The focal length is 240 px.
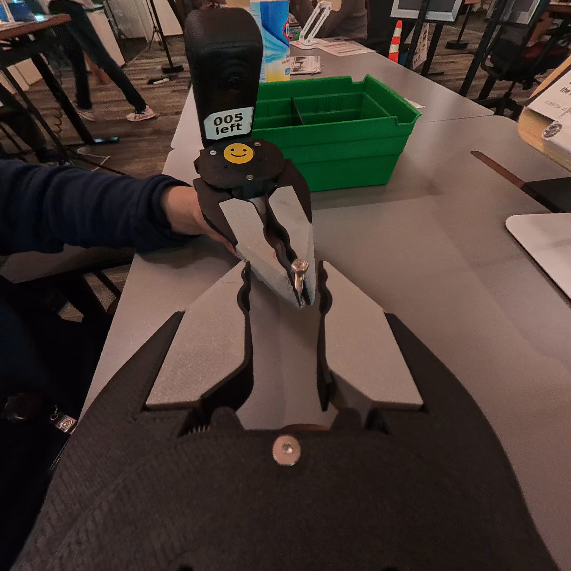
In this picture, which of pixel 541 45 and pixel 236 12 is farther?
pixel 541 45

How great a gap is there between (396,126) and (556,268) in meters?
0.254

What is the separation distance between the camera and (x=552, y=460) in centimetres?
17.1

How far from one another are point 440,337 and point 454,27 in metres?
7.466

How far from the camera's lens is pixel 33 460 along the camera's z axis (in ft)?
0.770

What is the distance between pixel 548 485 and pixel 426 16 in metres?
1.421

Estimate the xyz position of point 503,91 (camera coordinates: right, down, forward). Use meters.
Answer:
(2.458, -2.193, 2.703)

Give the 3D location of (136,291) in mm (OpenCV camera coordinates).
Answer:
(-175, 7, 280)

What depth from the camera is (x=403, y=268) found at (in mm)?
286

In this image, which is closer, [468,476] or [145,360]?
[468,476]

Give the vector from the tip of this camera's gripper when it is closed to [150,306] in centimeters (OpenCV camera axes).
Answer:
(-15.0, 3.8, 11.4)

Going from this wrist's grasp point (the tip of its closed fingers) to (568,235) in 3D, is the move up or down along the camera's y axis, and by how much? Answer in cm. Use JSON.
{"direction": "up", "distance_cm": 4.9}

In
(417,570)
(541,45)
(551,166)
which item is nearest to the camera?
(417,570)

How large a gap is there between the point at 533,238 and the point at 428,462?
1.290 feet

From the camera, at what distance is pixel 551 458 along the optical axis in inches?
6.77

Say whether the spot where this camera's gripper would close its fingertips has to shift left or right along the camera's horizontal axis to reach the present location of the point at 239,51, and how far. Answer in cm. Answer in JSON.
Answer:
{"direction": "left", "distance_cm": 2.6}

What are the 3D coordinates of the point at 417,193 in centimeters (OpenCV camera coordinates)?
(20.9, -14.6, 38.0)

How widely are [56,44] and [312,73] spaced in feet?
7.429

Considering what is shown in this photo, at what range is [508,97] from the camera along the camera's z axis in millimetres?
2161

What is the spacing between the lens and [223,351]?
7.6 centimetres

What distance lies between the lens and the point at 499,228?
323mm

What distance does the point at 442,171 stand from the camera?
41.6cm

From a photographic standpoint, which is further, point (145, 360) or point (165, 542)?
point (145, 360)

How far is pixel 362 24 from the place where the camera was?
5.038 feet

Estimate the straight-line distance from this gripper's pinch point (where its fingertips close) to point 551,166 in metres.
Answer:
0.563

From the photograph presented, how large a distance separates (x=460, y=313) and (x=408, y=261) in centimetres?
8.0

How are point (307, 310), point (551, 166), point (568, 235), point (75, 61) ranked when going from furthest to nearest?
point (75, 61) → point (551, 166) → point (568, 235) → point (307, 310)
